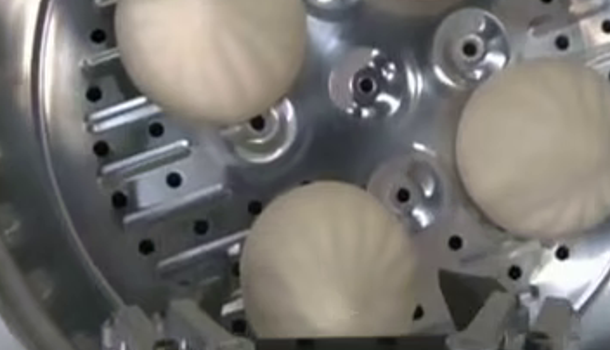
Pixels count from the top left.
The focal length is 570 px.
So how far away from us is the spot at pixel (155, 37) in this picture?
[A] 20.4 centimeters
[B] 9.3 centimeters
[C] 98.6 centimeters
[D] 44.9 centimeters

[A]

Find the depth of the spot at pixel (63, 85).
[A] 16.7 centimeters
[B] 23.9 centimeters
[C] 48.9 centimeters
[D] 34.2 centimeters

[B]

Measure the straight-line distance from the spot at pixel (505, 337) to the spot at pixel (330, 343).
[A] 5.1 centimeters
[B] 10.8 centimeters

[A]

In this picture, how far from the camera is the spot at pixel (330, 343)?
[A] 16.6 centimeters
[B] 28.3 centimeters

[A]

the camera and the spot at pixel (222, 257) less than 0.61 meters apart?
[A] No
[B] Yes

[B]

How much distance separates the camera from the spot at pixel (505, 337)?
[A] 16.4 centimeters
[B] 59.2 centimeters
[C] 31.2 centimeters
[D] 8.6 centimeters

[A]

